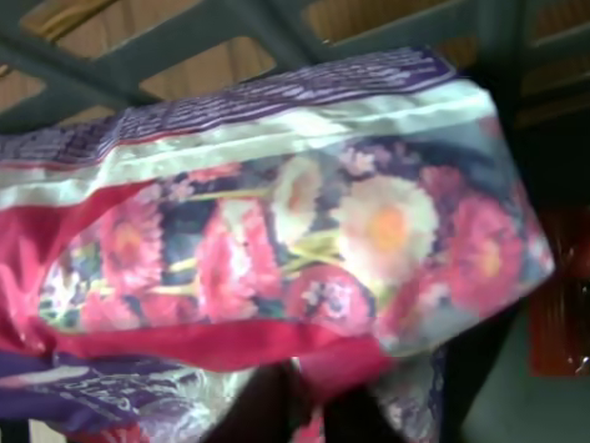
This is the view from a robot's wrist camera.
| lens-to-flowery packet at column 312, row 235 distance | 2.4 in |
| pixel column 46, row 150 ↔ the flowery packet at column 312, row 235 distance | 2.3 in |
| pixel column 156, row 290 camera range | 2.5 in |
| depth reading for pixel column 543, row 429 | 5.0 in |
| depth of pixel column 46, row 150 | 3.2 in |
